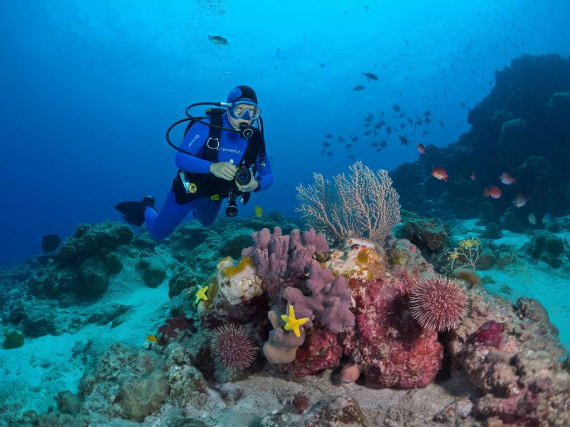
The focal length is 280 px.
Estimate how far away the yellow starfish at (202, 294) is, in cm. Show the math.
Edge pixels: (199, 286), (199, 303)
True span ~ 22.5 cm
Apparent span = 303 - 286 = 17 px
Distance = focal length * true span / apparent span = 280 * 22.5 / 17 = 370.6 cm
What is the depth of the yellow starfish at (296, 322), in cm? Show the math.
Edge pixels: (280, 316), (300, 332)
True span ~ 25.2 cm
Apparent span = sqrt((300 - 280)**2 + (332 - 316)**2) = 26 px
Distance = focal length * true span / apparent span = 280 * 25.2 / 26 = 271.4 cm
